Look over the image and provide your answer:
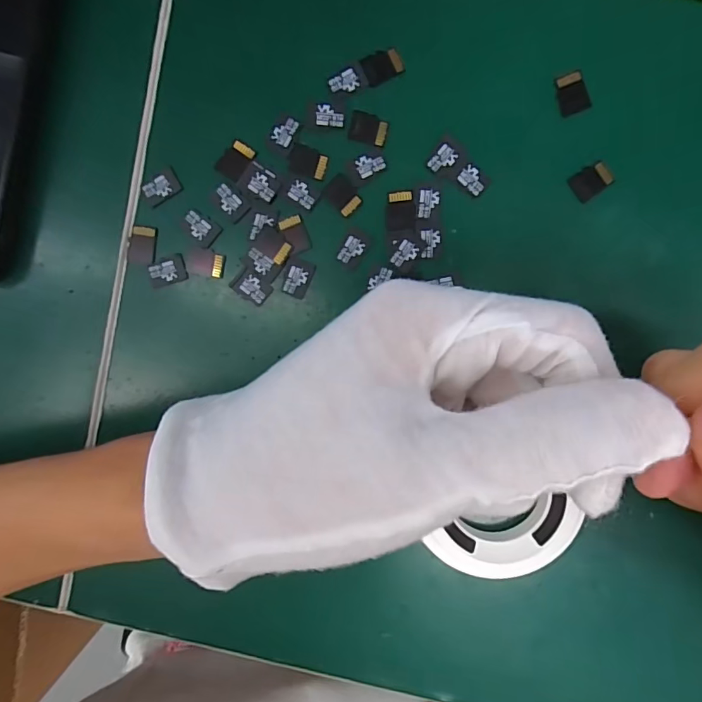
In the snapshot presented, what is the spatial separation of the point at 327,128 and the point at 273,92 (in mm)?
25

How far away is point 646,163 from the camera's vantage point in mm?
176

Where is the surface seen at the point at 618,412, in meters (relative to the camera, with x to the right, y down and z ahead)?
(0.057, 0.013, 0.098)

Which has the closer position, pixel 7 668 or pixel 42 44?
pixel 42 44

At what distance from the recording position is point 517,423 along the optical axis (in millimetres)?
102

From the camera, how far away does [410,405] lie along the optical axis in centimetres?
11.1

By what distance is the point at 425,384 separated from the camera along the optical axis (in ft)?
0.383

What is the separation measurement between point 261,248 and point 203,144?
0.150 ft

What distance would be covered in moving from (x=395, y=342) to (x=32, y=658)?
673 mm

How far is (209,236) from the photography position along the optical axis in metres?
0.183

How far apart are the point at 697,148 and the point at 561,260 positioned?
0.212 ft

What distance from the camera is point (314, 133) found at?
17.8cm

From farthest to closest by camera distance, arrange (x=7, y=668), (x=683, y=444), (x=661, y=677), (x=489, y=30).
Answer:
1. (x=7, y=668)
2. (x=661, y=677)
3. (x=489, y=30)
4. (x=683, y=444)

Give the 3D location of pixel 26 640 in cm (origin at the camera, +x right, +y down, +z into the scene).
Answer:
(-36.5, 32.6, 51.5)

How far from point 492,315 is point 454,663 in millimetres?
273

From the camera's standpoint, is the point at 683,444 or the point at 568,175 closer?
the point at 683,444

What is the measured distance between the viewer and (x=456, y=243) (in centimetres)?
18.1

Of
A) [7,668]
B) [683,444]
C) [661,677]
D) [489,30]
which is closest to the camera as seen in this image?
[683,444]

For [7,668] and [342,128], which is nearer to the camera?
[342,128]

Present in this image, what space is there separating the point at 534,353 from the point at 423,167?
0.318 ft

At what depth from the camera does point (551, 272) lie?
0.590ft

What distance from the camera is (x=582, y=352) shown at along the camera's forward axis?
11.2 cm

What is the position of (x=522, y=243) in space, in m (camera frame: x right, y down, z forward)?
(0.067, -0.042, 0.179)
